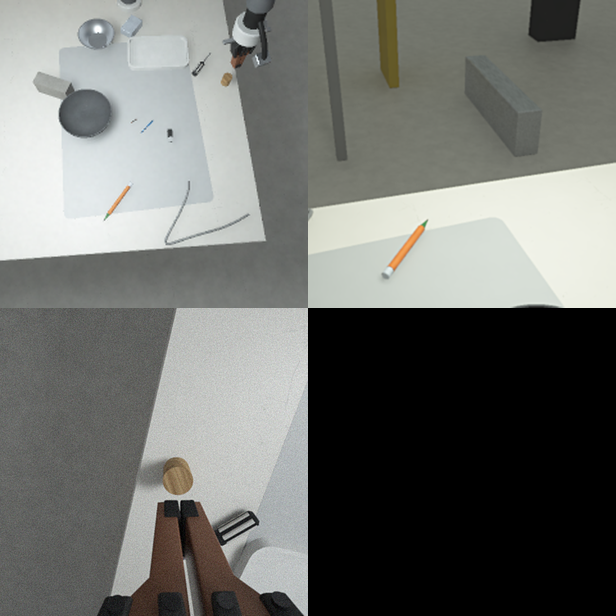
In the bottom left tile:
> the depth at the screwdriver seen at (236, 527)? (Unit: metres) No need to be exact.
0.21 m.
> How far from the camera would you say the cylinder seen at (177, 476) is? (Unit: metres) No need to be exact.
0.18 m.
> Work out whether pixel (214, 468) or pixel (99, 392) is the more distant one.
Pixel (99, 392).
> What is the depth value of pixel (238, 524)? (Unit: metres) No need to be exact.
0.21 m.
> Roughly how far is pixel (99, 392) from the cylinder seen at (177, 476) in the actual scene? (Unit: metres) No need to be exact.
0.74 m.
